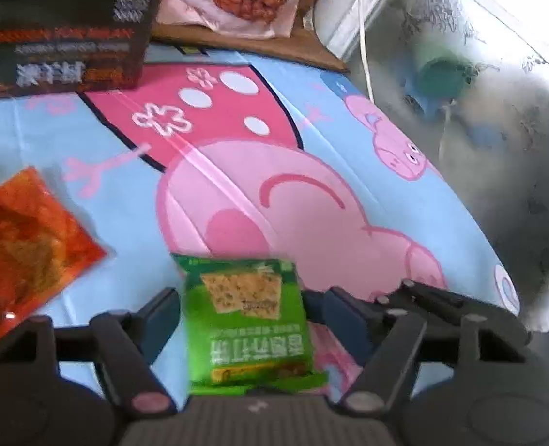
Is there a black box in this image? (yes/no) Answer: yes
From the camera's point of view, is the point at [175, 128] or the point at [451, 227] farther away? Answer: Looks like the point at [451, 227].
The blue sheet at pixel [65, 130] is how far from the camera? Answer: Approximately 19.7 cm.
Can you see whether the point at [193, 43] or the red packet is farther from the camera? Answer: the point at [193, 43]
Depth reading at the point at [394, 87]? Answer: 58.6 cm from the camera.
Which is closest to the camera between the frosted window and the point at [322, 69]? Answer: This photo doesn't show any frosted window.
